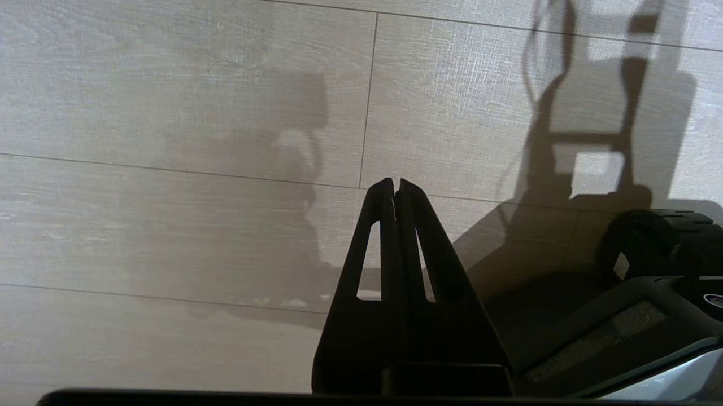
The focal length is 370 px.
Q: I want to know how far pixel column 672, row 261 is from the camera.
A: 0.346 m
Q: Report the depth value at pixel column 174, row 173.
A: 0.448 m
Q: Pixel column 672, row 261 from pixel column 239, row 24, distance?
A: 0.491 m
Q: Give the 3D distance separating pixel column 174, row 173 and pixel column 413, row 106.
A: 0.300 m
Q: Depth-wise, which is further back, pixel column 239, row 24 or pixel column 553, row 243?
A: Pixel column 553, row 243
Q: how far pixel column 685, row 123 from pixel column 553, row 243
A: 0.196 m
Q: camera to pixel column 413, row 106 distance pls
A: 0.412 m
